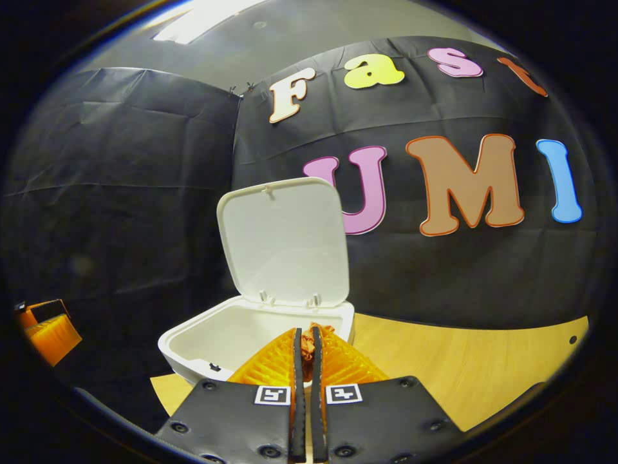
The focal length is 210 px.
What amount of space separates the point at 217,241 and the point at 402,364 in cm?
98.9

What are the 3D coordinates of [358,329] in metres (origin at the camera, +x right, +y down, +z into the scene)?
(0.160, 0.339, 0.584)

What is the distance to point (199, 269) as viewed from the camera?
95.5cm

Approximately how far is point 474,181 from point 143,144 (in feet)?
4.676

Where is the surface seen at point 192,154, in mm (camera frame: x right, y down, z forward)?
(-567, -451, 882)

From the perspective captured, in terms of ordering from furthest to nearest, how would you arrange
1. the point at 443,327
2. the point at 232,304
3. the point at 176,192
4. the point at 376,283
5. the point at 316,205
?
the point at 176,192 → the point at 376,283 → the point at 443,327 → the point at 232,304 → the point at 316,205

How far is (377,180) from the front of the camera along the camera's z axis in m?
0.624

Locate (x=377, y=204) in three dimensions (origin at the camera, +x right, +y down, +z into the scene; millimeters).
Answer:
(214, -101, 637)

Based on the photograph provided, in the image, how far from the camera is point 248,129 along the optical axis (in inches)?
39.17

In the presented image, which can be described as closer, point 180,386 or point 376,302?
point 180,386

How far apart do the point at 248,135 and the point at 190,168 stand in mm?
360

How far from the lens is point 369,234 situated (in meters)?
0.664

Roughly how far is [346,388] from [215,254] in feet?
3.502

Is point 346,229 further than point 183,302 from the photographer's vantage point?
No

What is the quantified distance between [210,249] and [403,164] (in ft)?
3.094

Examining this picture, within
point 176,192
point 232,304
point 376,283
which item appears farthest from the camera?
point 176,192

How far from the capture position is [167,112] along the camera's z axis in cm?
81.0

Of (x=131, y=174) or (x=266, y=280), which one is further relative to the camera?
(x=131, y=174)

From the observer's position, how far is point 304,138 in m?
0.784

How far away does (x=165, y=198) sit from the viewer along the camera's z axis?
2.976ft

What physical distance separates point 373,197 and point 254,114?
2.739ft

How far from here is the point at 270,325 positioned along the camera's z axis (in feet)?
1.049

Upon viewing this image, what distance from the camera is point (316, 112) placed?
2.409ft
